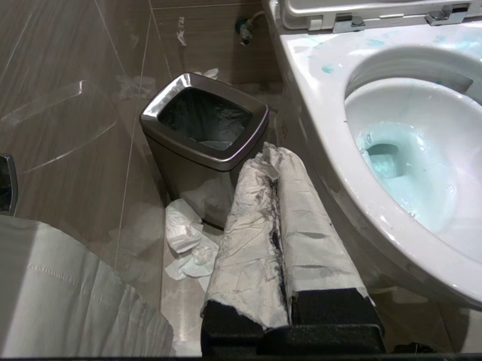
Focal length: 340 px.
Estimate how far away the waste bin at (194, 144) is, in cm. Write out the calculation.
Actual size ≈ 29.9 cm
Endpoints: (170, 195), (224, 83)
Size in the image = √((224 − 170)² + (195 − 83)²) = 124 px
Distance = focal length × actual size ÷ size in the image = 340 × 29.9 ÷ 124 = 82.0 cm
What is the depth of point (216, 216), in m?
0.78
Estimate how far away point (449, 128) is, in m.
0.62
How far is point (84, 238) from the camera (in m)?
0.39
